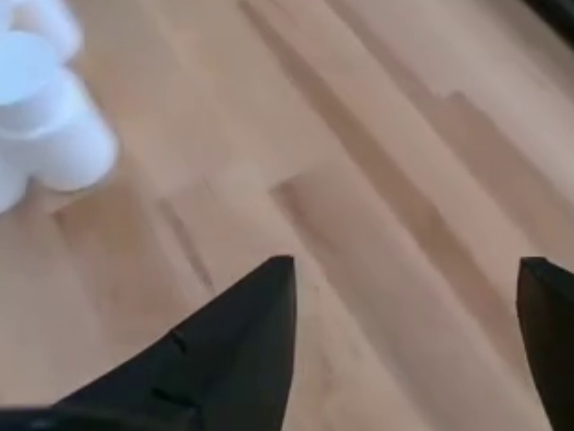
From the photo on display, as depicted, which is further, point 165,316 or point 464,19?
point 464,19

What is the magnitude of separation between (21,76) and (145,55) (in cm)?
9.8

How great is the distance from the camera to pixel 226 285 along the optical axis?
0.268 metres

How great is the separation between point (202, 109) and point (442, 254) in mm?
140

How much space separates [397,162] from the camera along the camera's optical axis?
0.285m

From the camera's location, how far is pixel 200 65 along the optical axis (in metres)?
0.317

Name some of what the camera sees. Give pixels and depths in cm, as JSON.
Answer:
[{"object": "table", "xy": [402, 332], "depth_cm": 25.3}]

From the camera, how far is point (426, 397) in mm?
242

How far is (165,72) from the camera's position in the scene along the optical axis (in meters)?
0.317

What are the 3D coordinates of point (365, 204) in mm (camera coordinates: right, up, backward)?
(38, 5, -278)

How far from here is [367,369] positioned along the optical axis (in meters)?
0.248

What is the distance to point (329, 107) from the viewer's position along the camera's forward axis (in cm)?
30.1

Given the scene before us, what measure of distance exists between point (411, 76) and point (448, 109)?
0.027 metres

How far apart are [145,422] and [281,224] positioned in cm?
22.7

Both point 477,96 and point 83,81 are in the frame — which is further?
point 83,81

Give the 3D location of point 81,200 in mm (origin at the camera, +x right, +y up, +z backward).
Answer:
(-95, 7, -290)

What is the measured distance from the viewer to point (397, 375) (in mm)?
246

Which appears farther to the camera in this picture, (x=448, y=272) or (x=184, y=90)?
(x=184, y=90)
